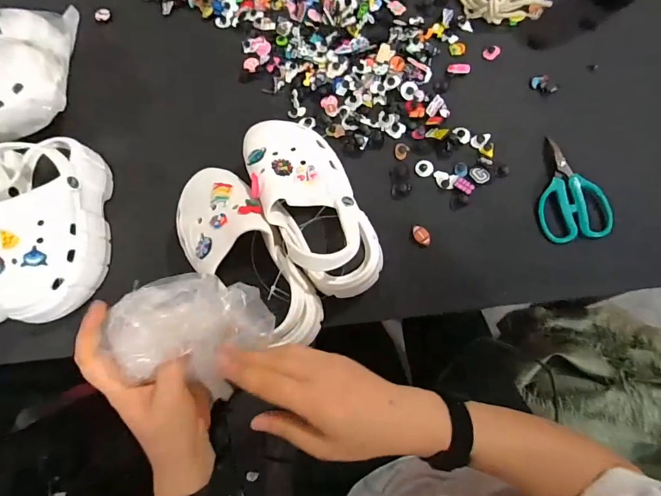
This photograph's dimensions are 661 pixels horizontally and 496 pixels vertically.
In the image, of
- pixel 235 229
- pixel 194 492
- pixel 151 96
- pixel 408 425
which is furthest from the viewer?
pixel 151 96

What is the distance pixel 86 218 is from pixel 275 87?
0.33m

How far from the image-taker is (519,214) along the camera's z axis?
47.3cm

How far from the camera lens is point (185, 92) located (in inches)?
25.05

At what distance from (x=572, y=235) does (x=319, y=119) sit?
389 mm

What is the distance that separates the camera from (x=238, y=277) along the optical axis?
1.429ft

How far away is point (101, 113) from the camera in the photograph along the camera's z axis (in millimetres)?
624

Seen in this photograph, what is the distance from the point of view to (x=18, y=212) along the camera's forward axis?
0.51 metres

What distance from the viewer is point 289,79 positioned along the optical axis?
61.6cm

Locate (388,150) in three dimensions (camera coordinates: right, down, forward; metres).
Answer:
(0.086, -0.141, 0.544)

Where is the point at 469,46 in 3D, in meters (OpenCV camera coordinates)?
(0.216, -0.311, 0.569)

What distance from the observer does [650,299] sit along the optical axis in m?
1.13

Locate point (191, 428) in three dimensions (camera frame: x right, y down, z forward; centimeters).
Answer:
(-11.3, 15.0, 32.9)

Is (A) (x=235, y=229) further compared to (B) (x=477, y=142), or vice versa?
(B) (x=477, y=142)

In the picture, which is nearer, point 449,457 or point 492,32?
point 449,457

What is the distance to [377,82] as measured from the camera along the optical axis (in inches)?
22.18

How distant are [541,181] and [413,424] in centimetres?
35.7

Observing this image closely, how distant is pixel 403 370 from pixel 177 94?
614mm

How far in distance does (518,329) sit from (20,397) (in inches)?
45.08

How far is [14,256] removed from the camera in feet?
1.65

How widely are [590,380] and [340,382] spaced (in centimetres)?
73.5

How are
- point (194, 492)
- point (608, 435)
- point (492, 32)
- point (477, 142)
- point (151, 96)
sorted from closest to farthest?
point (194, 492)
point (477, 142)
point (492, 32)
point (151, 96)
point (608, 435)

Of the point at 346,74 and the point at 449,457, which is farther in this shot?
the point at 346,74
